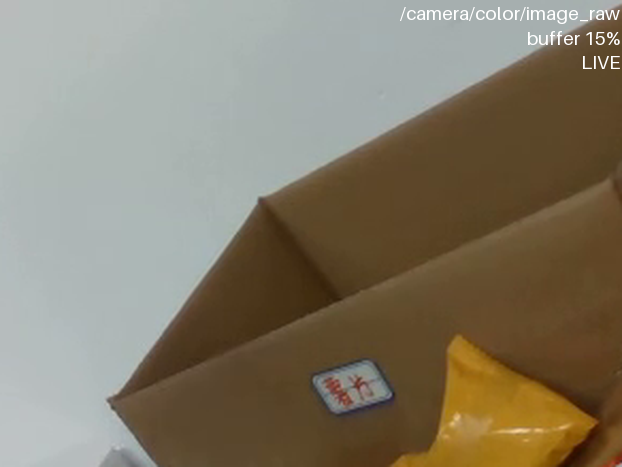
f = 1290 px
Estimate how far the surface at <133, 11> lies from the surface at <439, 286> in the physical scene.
34.1 cm.
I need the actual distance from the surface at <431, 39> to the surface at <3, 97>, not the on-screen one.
30.8 cm.
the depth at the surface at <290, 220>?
82.1 cm.
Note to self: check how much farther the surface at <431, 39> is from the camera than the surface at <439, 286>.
19.4 cm.
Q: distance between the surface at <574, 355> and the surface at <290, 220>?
31.0 cm.
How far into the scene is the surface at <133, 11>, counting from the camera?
80.0 cm.
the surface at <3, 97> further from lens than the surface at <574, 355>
Yes.
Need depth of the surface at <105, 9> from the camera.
80.6 cm.
